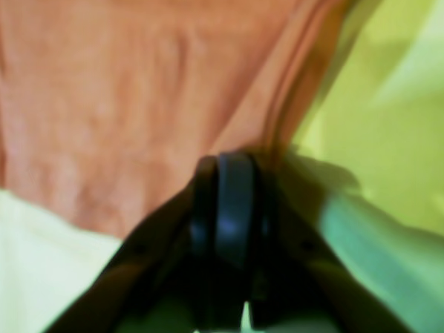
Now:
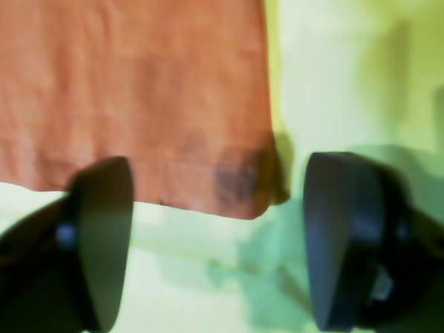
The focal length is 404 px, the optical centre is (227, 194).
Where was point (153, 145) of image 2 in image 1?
hidden
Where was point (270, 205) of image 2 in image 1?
out of view
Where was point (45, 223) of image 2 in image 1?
on the gripper
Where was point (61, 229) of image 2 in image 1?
on the gripper
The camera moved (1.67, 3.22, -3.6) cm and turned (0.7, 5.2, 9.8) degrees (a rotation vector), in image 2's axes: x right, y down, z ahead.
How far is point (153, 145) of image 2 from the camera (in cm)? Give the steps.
In image 1: hidden, so can't triangulate
Depth by eye ≈ 17.8 cm
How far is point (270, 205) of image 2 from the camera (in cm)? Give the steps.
In image 1: out of view, so can't triangulate
Depth by eye ≈ 16.9 cm
